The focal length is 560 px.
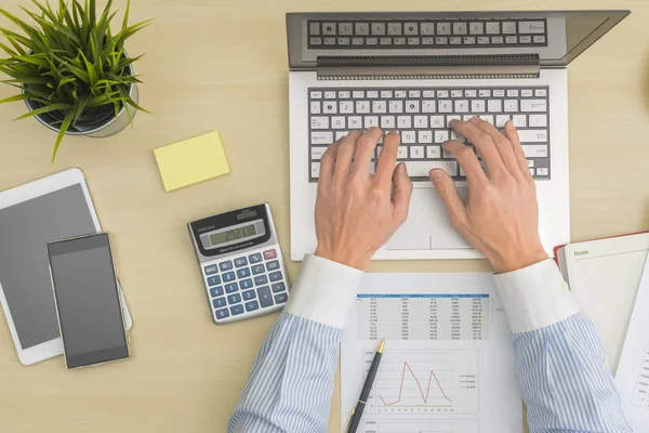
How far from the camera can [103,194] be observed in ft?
2.71

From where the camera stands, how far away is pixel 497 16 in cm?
73

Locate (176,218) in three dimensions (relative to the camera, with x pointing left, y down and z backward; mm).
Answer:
(218, 2, -824)

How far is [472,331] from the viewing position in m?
0.81

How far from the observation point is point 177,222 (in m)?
0.82

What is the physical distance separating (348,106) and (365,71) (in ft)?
0.17

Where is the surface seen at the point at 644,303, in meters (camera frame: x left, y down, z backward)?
(-0.46, 0.12, -0.80)

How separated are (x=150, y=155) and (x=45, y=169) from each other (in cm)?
16

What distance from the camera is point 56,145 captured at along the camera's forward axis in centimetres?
69

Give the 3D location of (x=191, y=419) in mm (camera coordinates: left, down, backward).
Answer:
(191, 293, -808)

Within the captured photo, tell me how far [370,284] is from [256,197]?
210mm

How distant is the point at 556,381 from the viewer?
728 millimetres

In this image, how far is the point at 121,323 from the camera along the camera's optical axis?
2.61 ft

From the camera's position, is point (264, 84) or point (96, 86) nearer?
point (96, 86)

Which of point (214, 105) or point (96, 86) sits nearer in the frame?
point (96, 86)

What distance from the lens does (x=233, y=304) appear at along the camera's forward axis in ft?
2.63

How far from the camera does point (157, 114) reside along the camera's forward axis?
83 centimetres

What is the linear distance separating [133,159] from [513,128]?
551 mm

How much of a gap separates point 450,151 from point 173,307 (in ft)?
1.50

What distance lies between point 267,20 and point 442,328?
0.52 metres
